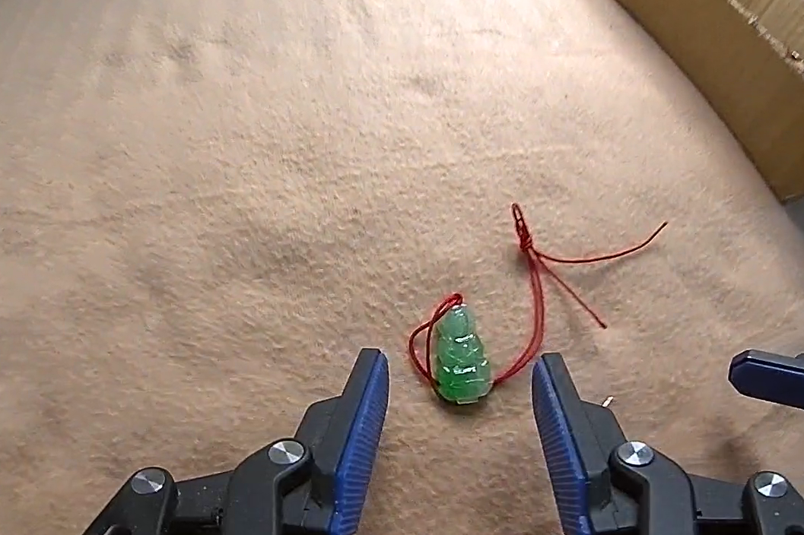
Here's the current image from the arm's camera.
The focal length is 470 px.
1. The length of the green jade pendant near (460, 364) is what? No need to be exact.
3 centimeters or so.
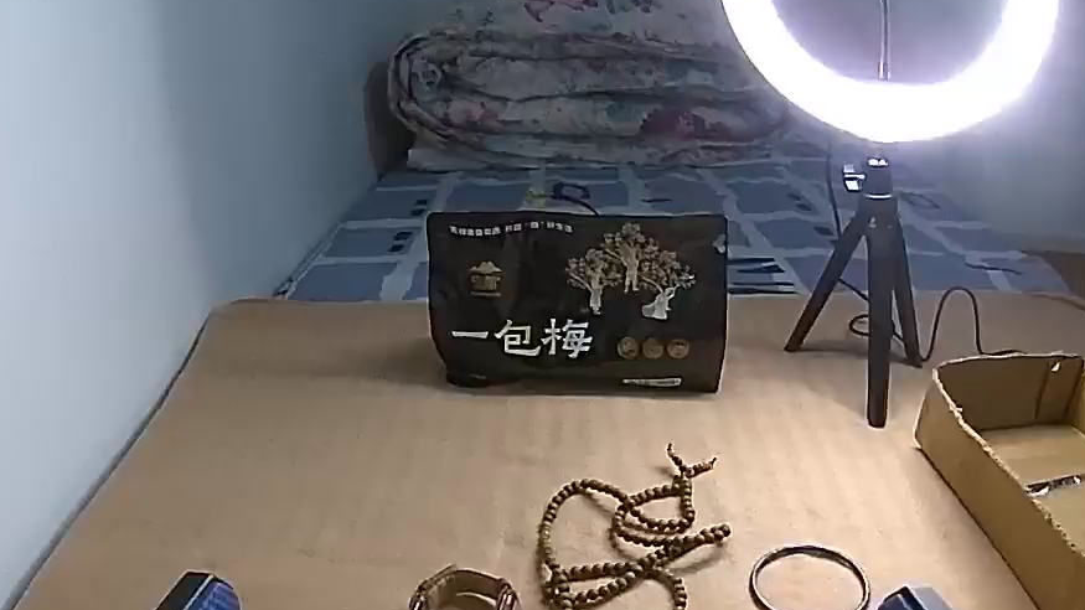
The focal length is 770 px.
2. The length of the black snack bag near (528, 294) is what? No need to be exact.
23 centimeters or so.
